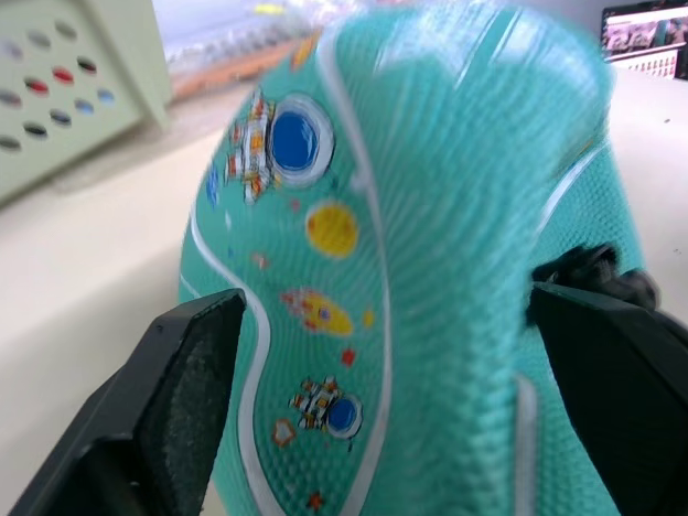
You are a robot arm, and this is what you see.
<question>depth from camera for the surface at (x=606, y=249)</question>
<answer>Roughly 11.0 cm.</answer>
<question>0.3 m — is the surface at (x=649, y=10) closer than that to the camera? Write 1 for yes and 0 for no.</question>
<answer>0</answer>
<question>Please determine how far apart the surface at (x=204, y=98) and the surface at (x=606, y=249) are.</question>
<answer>Roughly 37.8 cm.</answer>
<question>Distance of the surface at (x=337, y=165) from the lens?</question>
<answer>Roughly 9.5 cm.</answer>
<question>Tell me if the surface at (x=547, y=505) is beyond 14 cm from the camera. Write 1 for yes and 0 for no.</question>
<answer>0</answer>
